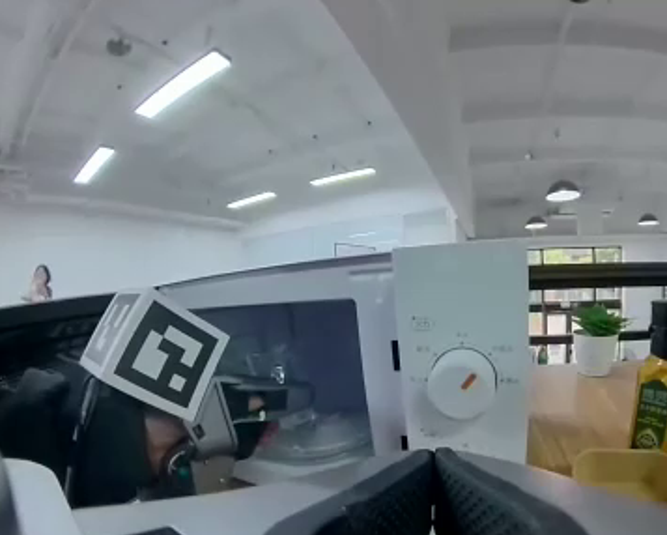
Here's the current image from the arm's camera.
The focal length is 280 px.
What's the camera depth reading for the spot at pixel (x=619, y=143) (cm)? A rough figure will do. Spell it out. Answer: Three hundred forty-seven centimetres.
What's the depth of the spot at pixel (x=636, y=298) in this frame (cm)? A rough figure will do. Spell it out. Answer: Four hundred thirty-one centimetres.
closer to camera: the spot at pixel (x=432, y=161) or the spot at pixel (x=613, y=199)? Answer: The spot at pixel (x=432, y=161).
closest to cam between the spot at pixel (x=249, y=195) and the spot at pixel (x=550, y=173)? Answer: The spot at pixel (x=550, y=173).
